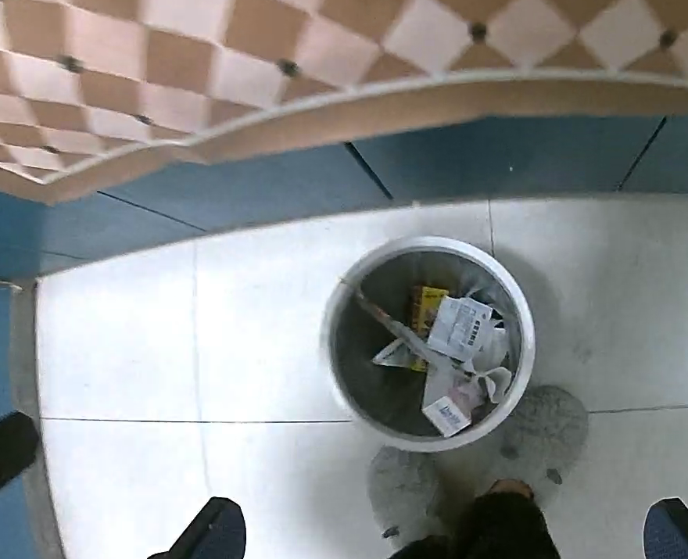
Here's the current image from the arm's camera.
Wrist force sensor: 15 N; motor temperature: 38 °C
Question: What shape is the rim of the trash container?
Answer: Round.

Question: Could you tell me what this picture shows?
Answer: It looks down on a trash bin holding discarded boxes and wrappers on a pale tiled floor, with someone in grey fuzzy slippers standing beside it and a checked surface at the top.

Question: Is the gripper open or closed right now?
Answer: It's open.

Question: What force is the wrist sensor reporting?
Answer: The wrist force sensor reads 15 N.

Question: For this image, determine the depth of the white trash bin at 342,346.
Answer: approximately 0.597 m

